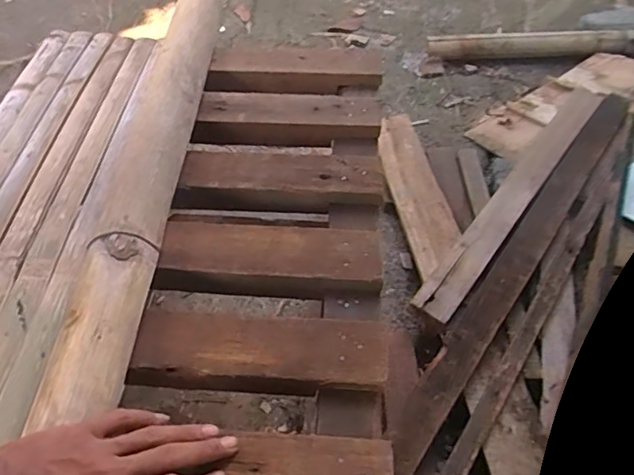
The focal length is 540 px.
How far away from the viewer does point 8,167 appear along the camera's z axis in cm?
58.5

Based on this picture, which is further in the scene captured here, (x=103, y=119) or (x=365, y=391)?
(x=103, y=119)

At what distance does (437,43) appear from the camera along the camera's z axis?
1.492 m

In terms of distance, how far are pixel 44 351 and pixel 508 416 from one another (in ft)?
2.126

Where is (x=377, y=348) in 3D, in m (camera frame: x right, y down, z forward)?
(0.052, 0.095, 0.465)

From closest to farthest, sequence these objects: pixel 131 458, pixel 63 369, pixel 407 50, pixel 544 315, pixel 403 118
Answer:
pixel 131 458
pixel 63 369
pixel 544 315
pixel 403 118
pixel 407 50

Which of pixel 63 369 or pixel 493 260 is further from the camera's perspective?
pixel 493 260

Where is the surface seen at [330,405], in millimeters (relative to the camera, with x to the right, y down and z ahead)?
(11, 142, 458)

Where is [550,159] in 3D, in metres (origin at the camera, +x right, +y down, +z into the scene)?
(0.489, -0.164, 1.132)

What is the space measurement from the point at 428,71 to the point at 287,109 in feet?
3.162

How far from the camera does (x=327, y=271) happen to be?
1.687ft

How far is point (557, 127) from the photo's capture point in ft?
4.042

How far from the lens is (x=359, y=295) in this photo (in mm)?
522

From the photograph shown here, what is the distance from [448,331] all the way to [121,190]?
0.564 meters

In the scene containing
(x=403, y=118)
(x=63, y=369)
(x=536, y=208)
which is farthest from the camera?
(x=403, y=118)

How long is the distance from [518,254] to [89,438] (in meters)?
0.780

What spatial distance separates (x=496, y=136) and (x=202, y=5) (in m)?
0.818

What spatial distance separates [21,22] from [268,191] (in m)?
1.401

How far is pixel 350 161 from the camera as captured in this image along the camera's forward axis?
606mm

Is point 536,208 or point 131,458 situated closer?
point 131,458

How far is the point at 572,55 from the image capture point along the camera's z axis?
1516 mm

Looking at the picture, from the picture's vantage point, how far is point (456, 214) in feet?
3.660

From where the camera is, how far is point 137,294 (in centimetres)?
47.8
